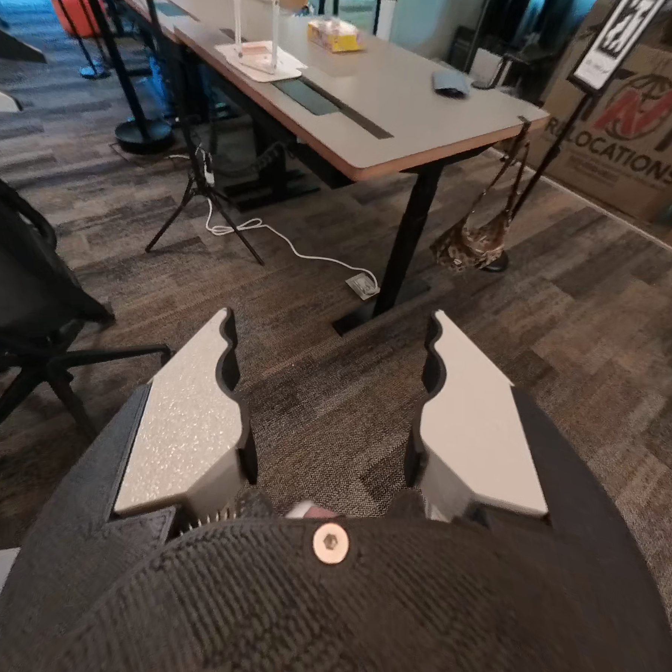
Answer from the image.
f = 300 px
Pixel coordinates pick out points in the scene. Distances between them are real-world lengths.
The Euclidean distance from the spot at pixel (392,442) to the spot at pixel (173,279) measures 1.26 m.
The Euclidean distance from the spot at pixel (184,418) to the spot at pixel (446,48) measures 4.55 m.
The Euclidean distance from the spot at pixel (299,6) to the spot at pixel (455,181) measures 1.75 m.
